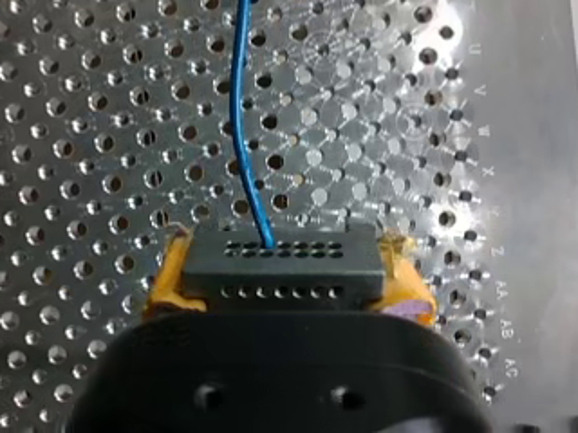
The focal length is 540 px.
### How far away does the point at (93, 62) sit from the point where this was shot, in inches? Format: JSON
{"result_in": 10.9}

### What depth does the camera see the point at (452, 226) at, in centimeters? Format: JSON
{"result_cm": 28.3}

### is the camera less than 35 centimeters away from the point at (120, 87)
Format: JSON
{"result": true}

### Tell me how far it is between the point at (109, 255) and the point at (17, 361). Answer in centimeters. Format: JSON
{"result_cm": 7.3}

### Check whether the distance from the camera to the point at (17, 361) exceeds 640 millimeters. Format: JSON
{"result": false}

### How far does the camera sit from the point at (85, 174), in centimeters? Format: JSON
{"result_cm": 27.2}

